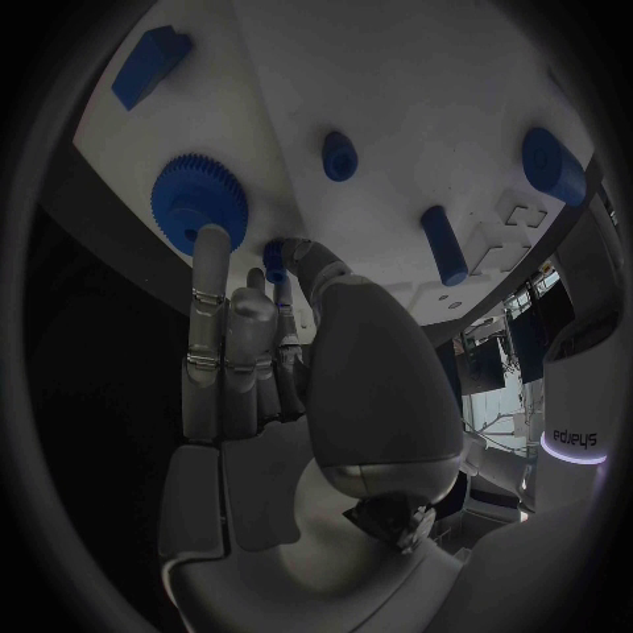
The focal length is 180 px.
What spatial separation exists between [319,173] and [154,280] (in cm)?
19.8

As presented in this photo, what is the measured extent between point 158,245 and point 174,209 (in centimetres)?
7.5

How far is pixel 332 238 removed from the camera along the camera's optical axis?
0.354 feet

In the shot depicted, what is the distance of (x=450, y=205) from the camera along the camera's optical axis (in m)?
0.082

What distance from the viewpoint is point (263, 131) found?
64mm

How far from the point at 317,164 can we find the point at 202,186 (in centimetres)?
5.8

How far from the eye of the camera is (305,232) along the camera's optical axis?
121 mm

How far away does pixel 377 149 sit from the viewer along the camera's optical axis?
2.43 inches

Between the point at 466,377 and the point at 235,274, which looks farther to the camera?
the point at 466,377

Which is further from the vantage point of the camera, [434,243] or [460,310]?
[460,310]

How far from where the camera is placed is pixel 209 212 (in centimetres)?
7.7

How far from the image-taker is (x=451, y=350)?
1.262m

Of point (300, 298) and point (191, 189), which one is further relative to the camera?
point (300, 298)

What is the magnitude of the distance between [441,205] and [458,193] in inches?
0.50

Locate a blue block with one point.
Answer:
[148,63]

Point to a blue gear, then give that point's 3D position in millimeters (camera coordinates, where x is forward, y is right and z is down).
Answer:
(199, 198), at (72, -58, -48)

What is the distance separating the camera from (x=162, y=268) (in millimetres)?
137

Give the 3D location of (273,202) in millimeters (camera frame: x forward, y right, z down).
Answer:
(99, -24, -56)

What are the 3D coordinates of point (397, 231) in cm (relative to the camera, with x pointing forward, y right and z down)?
(10.2, 5.5, -4.4)
